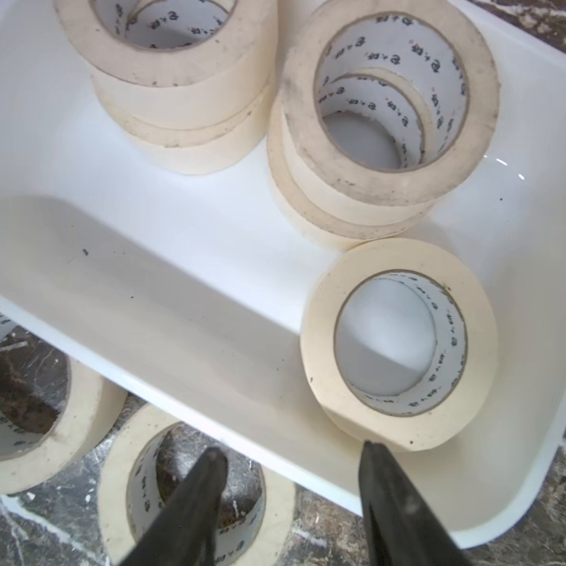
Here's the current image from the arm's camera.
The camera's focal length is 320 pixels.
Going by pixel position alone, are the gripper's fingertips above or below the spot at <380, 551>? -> Above.
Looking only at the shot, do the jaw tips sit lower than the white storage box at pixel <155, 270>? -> Yes.
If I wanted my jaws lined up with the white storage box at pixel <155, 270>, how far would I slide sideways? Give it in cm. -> Left: 10.1 centimetres.
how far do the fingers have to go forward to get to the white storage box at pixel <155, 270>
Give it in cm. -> About 14.2 centimetres.
